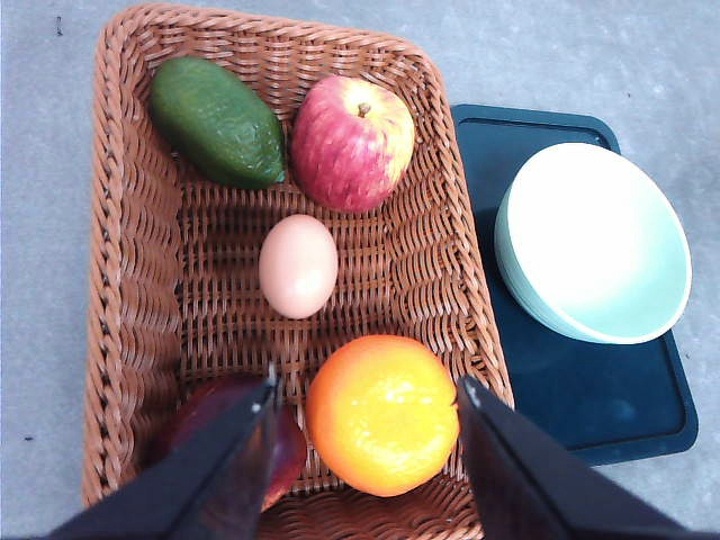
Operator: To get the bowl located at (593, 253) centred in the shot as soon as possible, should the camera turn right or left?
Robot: right
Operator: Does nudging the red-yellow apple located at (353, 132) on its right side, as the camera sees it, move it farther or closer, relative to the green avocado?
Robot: closer
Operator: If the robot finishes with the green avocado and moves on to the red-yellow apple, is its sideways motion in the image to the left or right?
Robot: right
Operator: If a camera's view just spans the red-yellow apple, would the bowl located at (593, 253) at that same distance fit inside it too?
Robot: no
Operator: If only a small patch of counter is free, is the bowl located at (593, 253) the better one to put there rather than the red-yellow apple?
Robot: no
